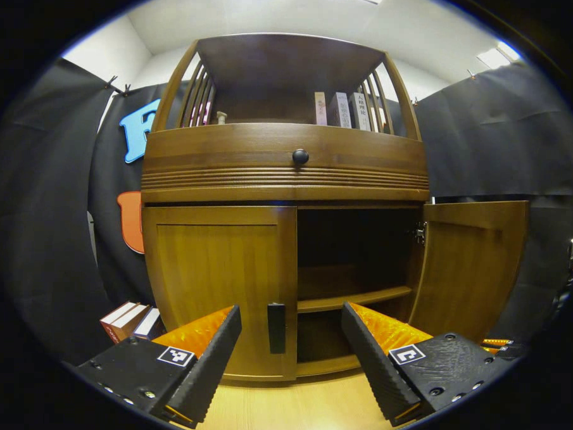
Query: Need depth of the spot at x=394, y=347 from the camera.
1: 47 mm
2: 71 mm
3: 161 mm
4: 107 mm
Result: 2
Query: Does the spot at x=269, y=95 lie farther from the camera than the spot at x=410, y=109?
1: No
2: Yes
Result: 2
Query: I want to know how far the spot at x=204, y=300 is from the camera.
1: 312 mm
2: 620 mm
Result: 1
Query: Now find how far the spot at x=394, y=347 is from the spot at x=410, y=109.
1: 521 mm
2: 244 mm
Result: 1
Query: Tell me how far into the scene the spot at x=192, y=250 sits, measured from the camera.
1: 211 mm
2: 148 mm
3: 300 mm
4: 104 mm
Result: 3
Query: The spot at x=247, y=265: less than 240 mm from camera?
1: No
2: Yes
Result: 1
